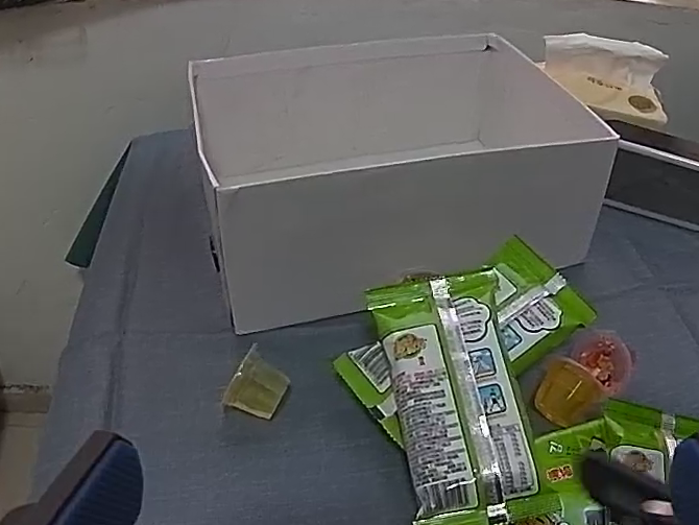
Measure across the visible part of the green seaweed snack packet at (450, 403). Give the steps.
Physical size ≈ 6.7 cm
Endpoints: (396, 415), (517, 390)
Apparent size = √((517 - 396)² + (415 - 390)²) = 124 px
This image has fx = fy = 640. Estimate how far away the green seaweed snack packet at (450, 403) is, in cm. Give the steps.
Distance from the camera = focal length · physical size / apparent size = 640 · 6.7 / 124 = 34.6 cm
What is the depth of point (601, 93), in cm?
59.9
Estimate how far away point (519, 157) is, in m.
0.420
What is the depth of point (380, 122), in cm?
59.7
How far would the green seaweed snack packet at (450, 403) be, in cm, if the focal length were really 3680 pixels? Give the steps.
Distance from the camera = focal length · physical size / apparent size = 3680 · 6.7 / 124 = 198.8 cm
